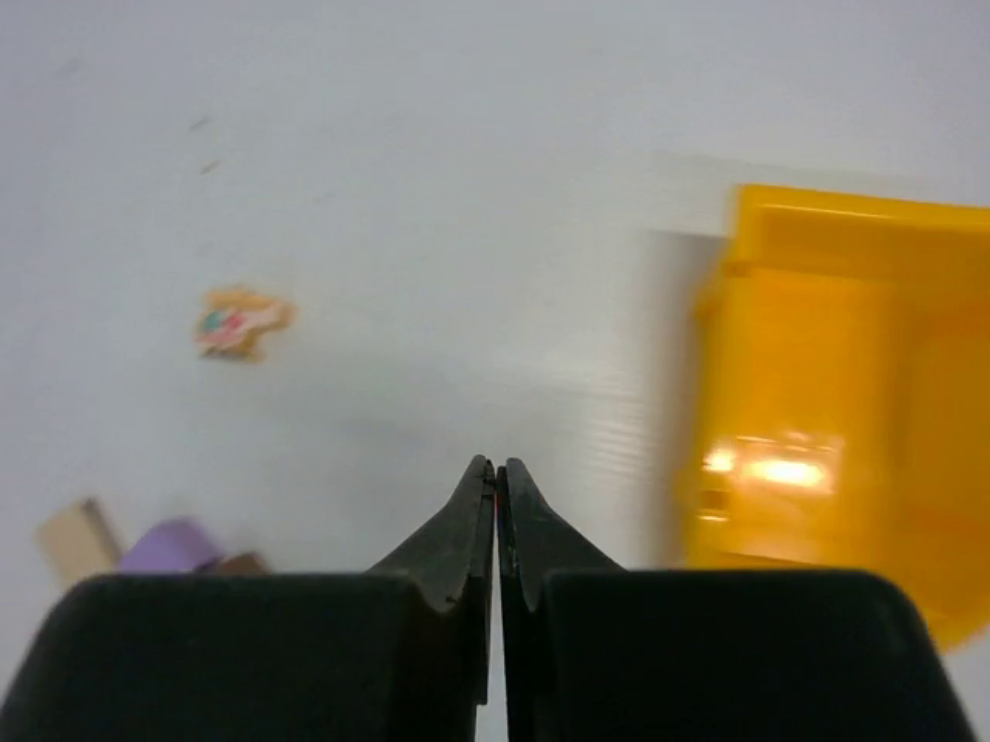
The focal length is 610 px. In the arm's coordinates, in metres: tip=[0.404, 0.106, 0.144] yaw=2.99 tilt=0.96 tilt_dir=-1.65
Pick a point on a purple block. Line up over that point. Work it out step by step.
Purple block: at (172, 546)
Where the gripper would land: (530, 458)
Offset right in the image ≈ -0.170 m
Offset up in the image ≈ -0.040 m
Image right, in the arm's axes = (cos(yaw), sin(yaw)) = (cos(2.99), sin(2.99)) = (-0.989, 0.151)
Image up, in the arm's axes = (-sin(yaw), cos(yaw)) = (-0.151, -0.989)
Move = offset right * image right + offset up * image up = -0.170 * (-0.989, 0.151) + (-0.040) * (-0.151, -0.989) = (0.174, 0.014) m
New position = tip + move = (0.404, 0.106) + (0.174, 0.014) = (0.578, 0.120) m
Length of the move = sqrt(0.174^2 + 0.014^2) = 0.175 m
Lined up to begin with (within 0.02 m)? 0.175 >= 0.02, so no
